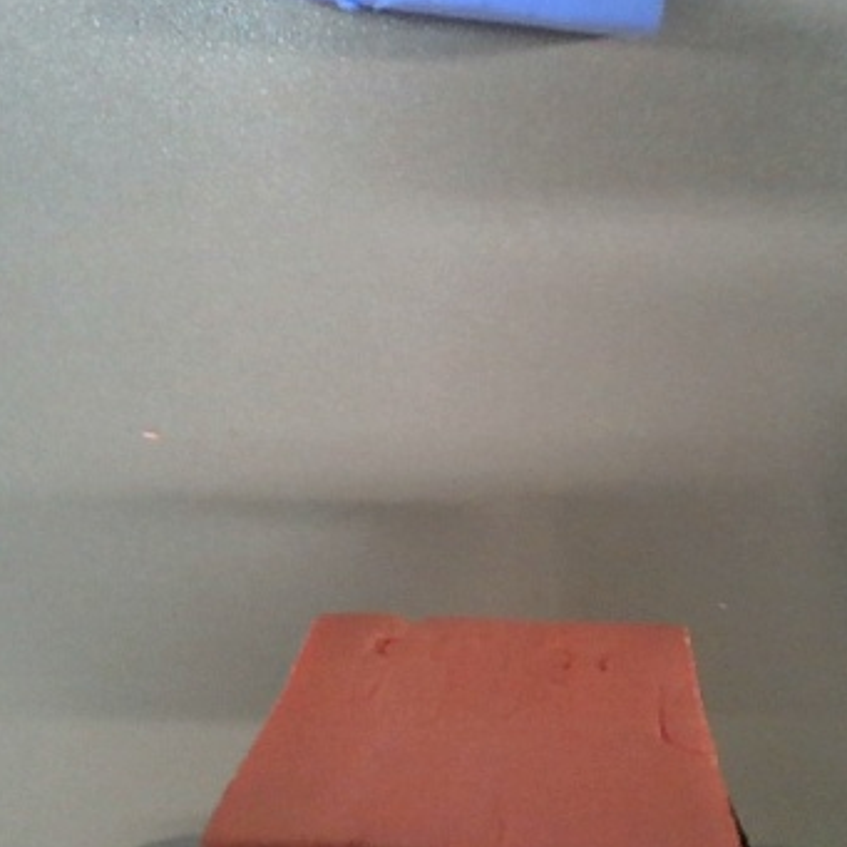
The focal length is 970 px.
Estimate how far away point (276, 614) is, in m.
0.232
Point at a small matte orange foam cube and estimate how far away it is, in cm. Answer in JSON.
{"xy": [475, 843], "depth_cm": 10.6}
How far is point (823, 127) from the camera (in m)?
0.188
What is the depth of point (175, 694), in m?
0.241
